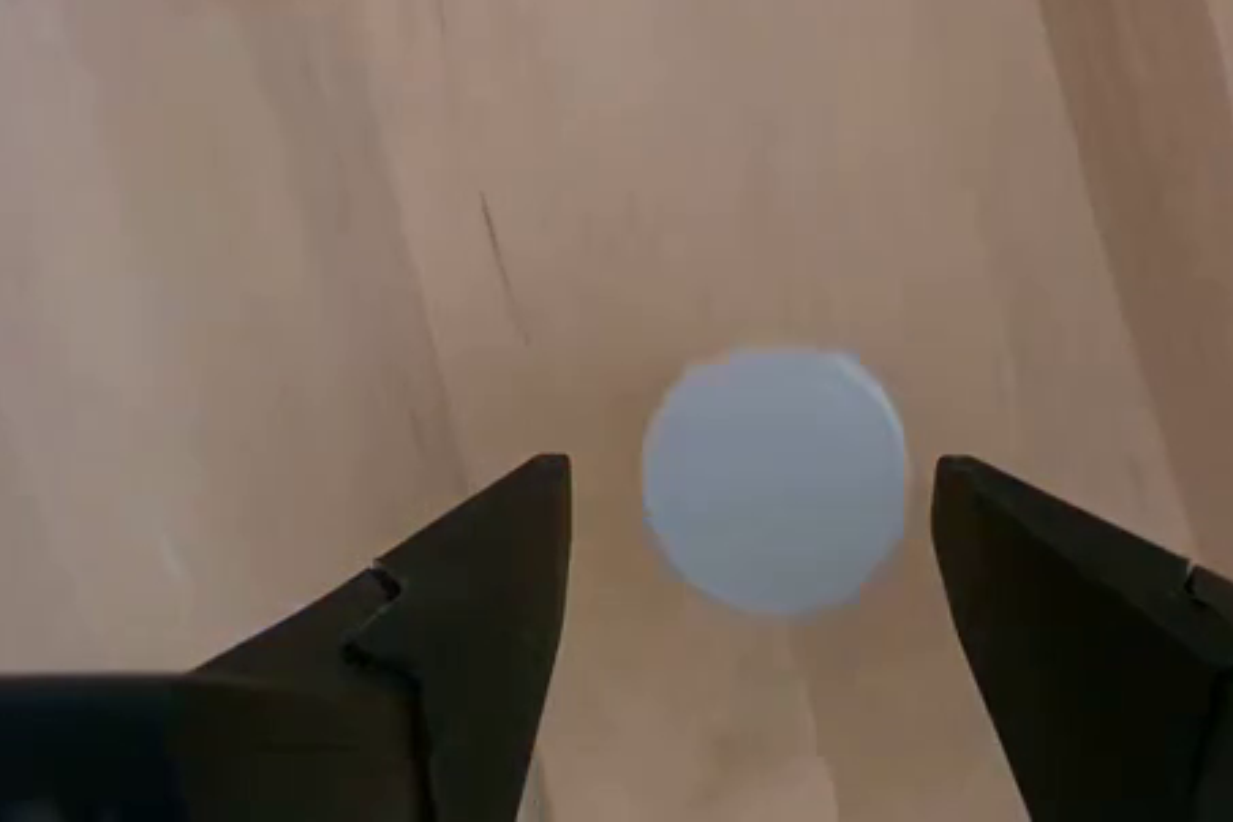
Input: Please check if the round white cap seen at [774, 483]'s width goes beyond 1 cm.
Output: yes
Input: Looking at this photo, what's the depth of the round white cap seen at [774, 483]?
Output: 88 mm
